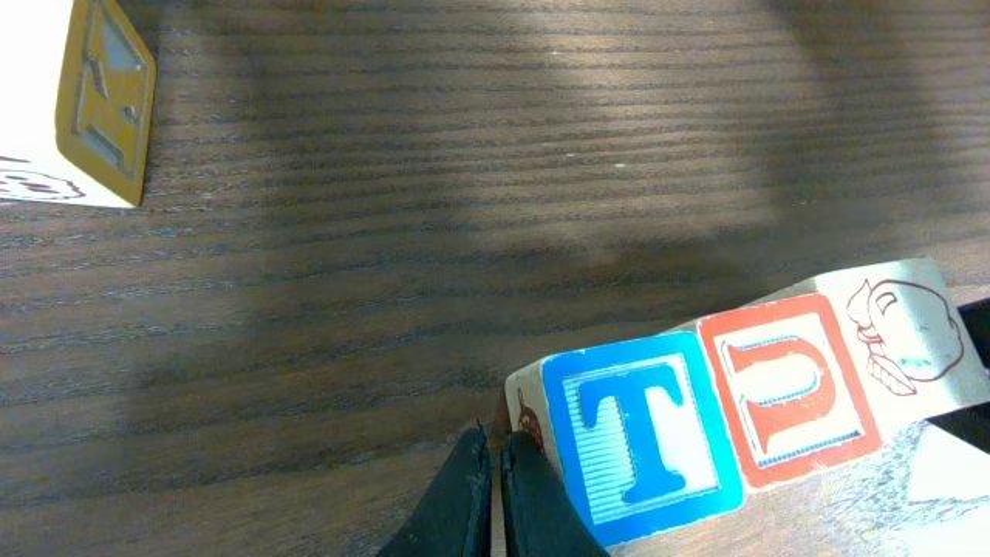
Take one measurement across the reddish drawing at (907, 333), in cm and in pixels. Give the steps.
True size ~ 2.0 cm
Edges: (889, 281), (925, 381)
Size in pixels = sqrt((925 - 889)**2 + (381 - 281)**2) = 106 px
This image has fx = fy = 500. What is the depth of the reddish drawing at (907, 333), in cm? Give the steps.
Depth = focal length * true size / size in pixels = 500 * 2.0 / 106 = 9.4 cm
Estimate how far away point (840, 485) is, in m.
0.134
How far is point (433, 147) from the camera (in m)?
0.111
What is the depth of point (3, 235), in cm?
8.5
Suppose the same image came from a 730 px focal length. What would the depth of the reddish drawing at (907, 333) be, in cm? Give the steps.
Depth = focal length * true size / size in pixels = 730 * 2.0 / 106 = 13.8 cm
